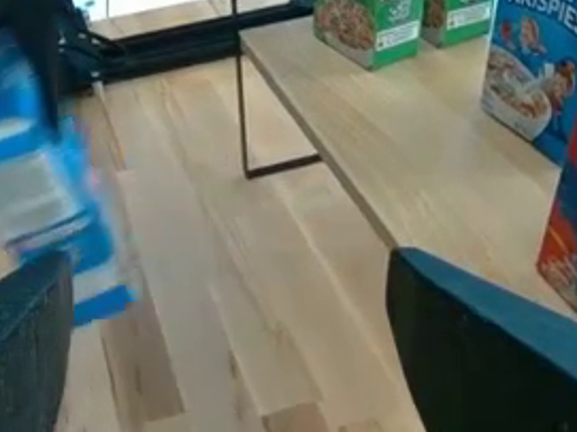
Between the spot at 420,290 and the spot at 47,1, the one closer to the camera is the spot at 420,290.
Checking the spot at 41,30 against the spot at 418,205, the farther from the camera turns out to be the spot at 418,205.
Looking at the spot at 507,413 and the spot at 213,188, what sits nearer the lens is the spot at 507,413.
Along the camera's viewing axis, the spot at 226,269 is 56 cm out.
The straight-line distance between the spot at 418,205 and the spot at 226,269 is 21 cm.
Straight-line distance, the spot at 213,188 to the spot at 47,1: 38 cm.
